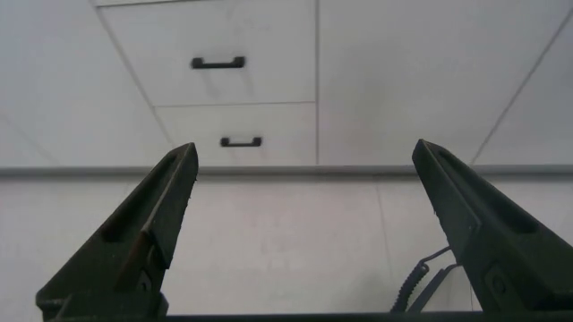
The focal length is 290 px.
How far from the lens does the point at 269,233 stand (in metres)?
0.811

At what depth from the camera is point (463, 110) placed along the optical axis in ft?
2.104

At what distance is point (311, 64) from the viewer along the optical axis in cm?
56.8

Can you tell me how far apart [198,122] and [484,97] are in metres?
0.635

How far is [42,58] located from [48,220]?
1.791 ft

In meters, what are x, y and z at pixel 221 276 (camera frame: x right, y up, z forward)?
(-0.159, -0.288, 0.745)

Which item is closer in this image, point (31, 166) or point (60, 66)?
point (60, 66)

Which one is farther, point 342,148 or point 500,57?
point 342,148

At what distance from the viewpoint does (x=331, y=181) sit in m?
0.908

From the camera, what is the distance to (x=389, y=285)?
2.312 ft

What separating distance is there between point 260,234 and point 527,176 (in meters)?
0.820

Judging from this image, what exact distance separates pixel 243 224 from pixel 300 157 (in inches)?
9.89

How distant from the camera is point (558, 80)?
0.574 m

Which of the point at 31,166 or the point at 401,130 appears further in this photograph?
the point at 31,166

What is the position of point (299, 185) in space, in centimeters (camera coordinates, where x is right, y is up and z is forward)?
(4.5, -6.8, 90.3)

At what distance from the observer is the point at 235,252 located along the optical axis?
0.783 m

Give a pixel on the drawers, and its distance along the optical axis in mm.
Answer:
(215, 62), 575 mm

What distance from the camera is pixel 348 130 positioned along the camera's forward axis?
27.54 inches
